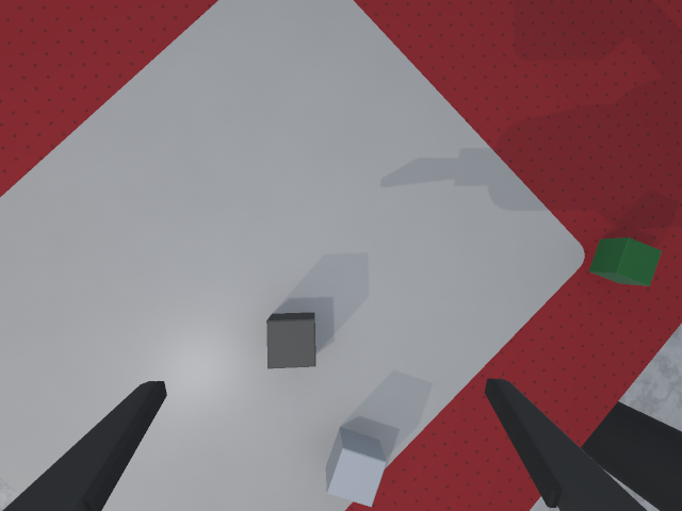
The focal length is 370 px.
Q: By how much should the gripper move forward to bring its tips level with the block seen at (355, 467)? Report lengths in cm.
A: 10.3 cm.
Q: Project the fingertip-to-block seen at (291, 340) vector onto the approach axis: how long is it? Report lengths in cm.
A: 13.4 cm.
Q: How much lateral travel brings the tool tip in line with the block seen at (291, 340)? Report lengths in cm.
A: 2.6 cm left.
Q: Please say distance from gripper finger tip until the surface at (225, 172). Report lengths in cm.
A: 22.1 cm.
Q: how far is the block seen at (355, 467) off the gripper centerline, left or right? Report lengths in cm.
A: 1.6 cm right.
Q: Does the surface at (194, 135) appear on the left or right relative to the tool tip?
A: Left.
Q: my fingertips and the cube seen at (626, 261): how far apart? Report lengths in cm.
A: 27.6 cm.
Q: Do I correct left or right to get aligned with the surface at (416, 92)?
A: Right.
